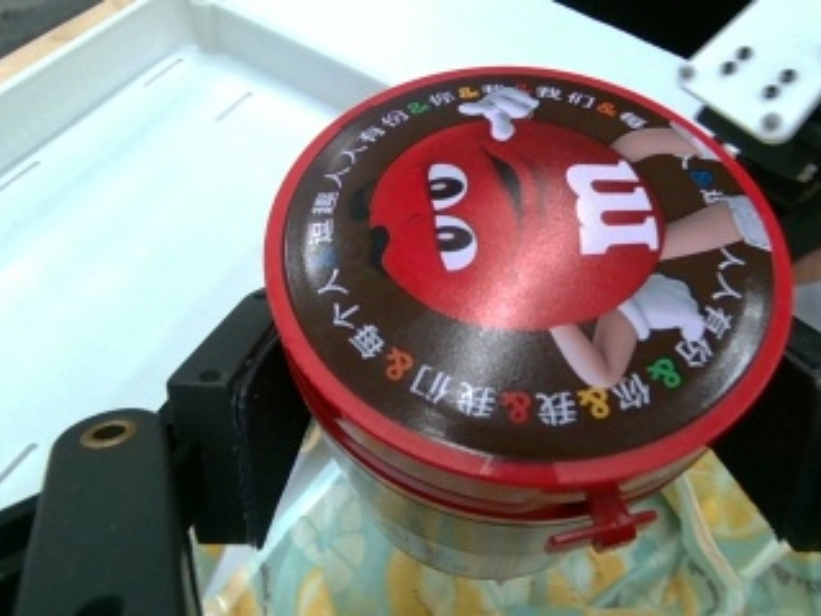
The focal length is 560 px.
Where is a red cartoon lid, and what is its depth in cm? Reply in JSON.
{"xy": [527, 293], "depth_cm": 6.8}
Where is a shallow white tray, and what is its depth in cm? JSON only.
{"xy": [55, 216], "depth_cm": 29.3}
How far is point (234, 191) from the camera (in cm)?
32.0
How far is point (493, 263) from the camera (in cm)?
7.0
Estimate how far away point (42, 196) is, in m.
0.297
